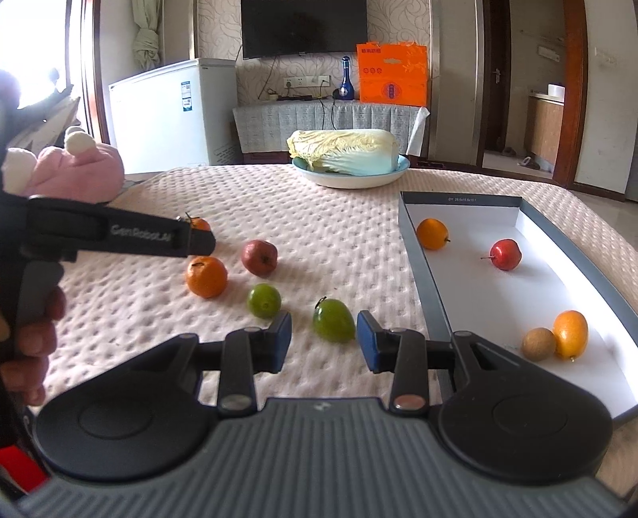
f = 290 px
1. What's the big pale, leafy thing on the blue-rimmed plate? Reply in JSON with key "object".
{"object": "napa cabbage"}
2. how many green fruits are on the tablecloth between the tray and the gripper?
There are two green fruits on the cloth.
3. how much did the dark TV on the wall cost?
Can't tell from a photo.
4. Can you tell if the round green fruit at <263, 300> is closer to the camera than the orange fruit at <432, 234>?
yes
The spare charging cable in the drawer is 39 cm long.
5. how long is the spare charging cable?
The spare charging cable is 39 cm long.
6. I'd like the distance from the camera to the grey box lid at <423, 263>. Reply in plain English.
Around 8.6 inches.
